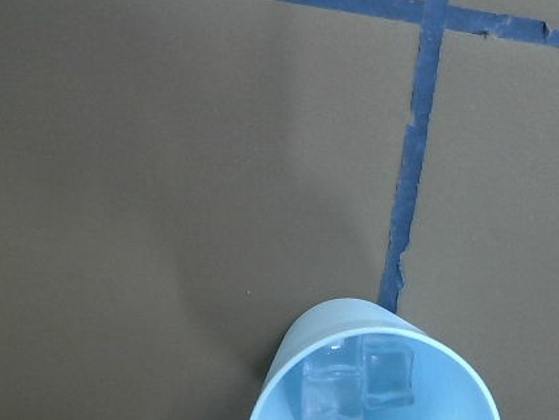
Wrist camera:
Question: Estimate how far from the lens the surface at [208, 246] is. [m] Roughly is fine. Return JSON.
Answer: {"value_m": 0.26}

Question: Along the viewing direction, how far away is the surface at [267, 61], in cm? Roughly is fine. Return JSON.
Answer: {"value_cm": 25}

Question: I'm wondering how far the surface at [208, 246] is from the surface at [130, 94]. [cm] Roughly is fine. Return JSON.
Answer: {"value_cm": 7}

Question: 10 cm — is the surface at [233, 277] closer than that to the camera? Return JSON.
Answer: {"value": false}

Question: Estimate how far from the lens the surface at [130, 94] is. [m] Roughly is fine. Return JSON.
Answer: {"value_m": 0.25}

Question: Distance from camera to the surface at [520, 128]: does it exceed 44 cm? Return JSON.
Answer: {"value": false}

